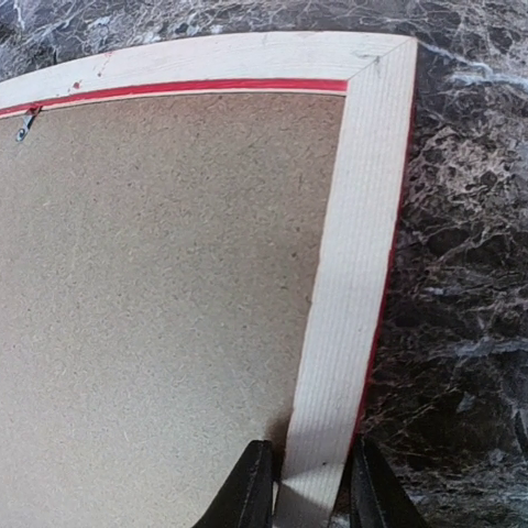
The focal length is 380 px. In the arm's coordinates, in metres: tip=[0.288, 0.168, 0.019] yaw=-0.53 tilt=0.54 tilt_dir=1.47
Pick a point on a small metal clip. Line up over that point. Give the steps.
Small metal clip: at (32, 112)
Where the gripper would land: (311, 456)
Gap right in the picture ≈ -0.129 m
Gap up in the picture ≈ 0.123 m
Picture right, in the arm's axes = (cos(yaw), sin(yaw)) = (cos(-0.53), sin(-0.53)) = (0.863, -0.506)
Picture up, in the arm's axes = (-sin(yaw), cos(yaw)) = (0.506, 0.863)
Move = gap right × picture right + gap up × picture up = -0.129 × (0.863, -0.506) + 0.123 × (0.506, 0.863) = (-0.049, 0.171) m
Target = tip + move = (0.288, 0.168) + (-0.049, 0.171) = (0.239, 0.339) m
Length of the move = √((-0.049)² + 0.171²) = 0.178 m
Already lined up (within 0.02 m)? 0.178 ≥ 0.02, so no
